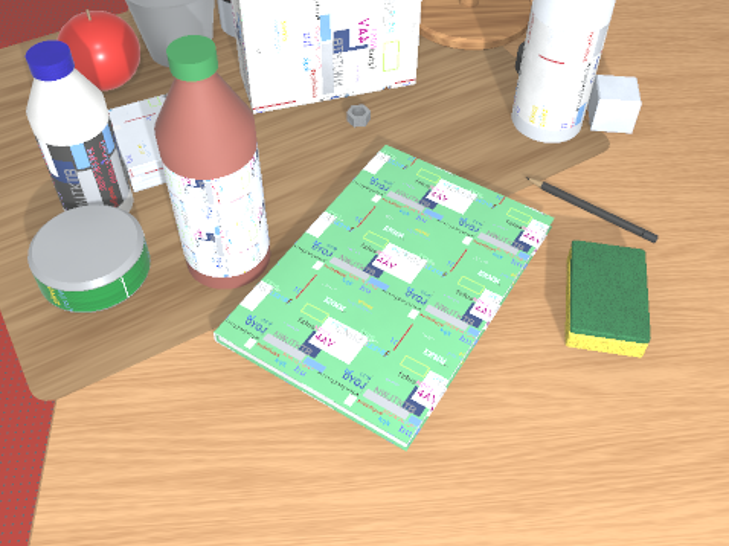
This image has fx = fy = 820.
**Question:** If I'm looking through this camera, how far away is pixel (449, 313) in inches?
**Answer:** Looks like 23.9 in.

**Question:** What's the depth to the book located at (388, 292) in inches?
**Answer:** I'd say 24.4 in.

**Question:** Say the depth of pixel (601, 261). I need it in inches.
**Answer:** It's roughly 24.5 in from the lens.

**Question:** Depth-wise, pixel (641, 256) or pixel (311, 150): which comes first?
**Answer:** The nearer one is pixel (641, 256).

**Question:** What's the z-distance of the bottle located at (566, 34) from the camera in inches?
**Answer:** Its depth is about 25.6 in.

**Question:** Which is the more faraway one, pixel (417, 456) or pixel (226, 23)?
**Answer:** The more distant is pixel (226, 23).

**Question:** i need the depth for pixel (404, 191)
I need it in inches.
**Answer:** Close to 27.0 in.

